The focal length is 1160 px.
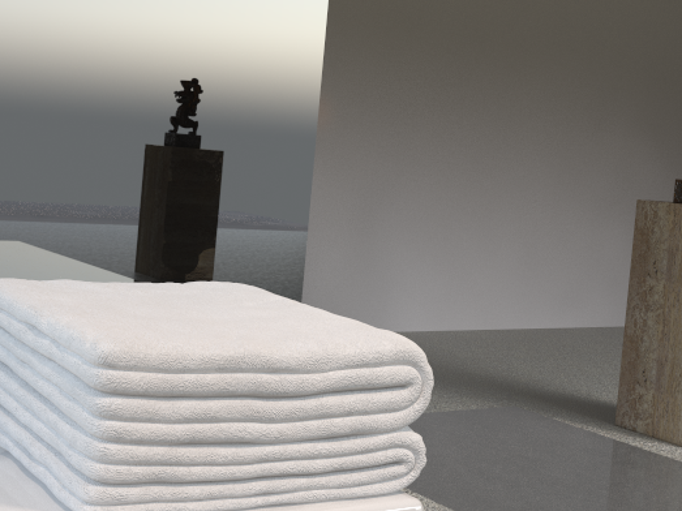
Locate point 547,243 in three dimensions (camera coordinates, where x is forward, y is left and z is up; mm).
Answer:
(5553, -969, 62)

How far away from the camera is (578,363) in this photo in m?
4.73

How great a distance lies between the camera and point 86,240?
412 centimetres

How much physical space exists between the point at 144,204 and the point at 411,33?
143cm

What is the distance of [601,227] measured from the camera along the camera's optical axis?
18.9 feet

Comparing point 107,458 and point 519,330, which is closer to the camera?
point 107,458

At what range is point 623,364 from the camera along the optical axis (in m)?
3.63

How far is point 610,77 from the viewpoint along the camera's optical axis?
567cm

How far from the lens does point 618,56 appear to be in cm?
569

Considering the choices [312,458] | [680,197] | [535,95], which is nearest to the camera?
[312,458]

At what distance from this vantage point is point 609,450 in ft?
10.9

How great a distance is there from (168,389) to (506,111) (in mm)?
4603

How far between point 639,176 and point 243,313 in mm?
5150

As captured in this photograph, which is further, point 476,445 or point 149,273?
point 149,273

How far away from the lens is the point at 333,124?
4712mm

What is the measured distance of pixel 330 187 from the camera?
4.75 metres

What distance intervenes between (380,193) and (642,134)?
5.50 feet

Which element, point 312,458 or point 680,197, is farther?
point 680,197

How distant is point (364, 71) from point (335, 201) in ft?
1.82

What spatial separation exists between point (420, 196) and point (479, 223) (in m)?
0.38

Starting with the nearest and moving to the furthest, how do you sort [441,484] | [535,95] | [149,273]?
1. [441,484]
2. [149,273]
3. [535,95]

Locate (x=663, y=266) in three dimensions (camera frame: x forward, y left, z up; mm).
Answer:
(3518, -953, -30)

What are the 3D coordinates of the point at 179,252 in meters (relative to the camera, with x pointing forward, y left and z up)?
(4.36, 0.61, 0.01)
